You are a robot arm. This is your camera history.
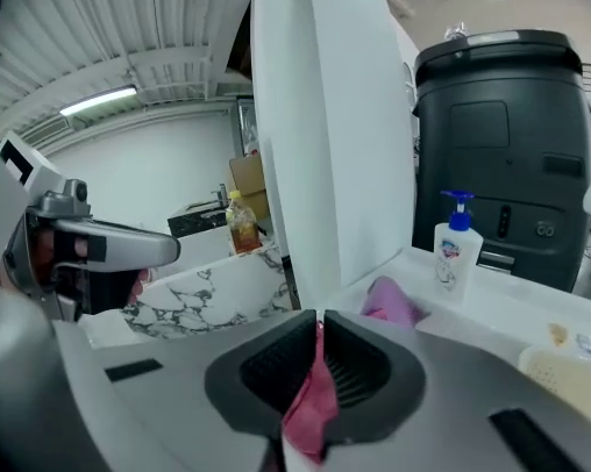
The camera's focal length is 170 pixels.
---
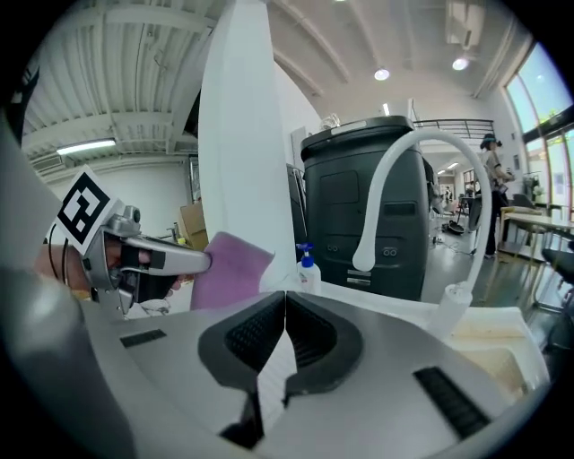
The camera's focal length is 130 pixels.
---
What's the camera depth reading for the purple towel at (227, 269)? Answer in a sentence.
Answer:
From the lens, the purple towel at (227, 269) is about 0.173 meters away.
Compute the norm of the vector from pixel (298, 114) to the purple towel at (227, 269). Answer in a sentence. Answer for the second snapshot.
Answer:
The 3D distance between pixel (298, 114) and the purple towel at (227, 269) comes to 2.788 meters.
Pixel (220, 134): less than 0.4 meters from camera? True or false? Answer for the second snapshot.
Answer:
True.
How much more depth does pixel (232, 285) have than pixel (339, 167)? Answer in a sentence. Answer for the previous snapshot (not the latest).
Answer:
From the viewpoint, pixel (232, 285) is farther than pixel (339, 167) by approximately 0.229 meters.
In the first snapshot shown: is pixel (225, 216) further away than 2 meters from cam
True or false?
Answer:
False.
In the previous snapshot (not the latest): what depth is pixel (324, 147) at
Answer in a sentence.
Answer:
The image puts pixel (324, 147) at a depth of 0.222 meters.
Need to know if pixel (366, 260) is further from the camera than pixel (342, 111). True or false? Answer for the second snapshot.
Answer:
False.
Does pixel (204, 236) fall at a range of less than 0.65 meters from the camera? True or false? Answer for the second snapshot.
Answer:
False.
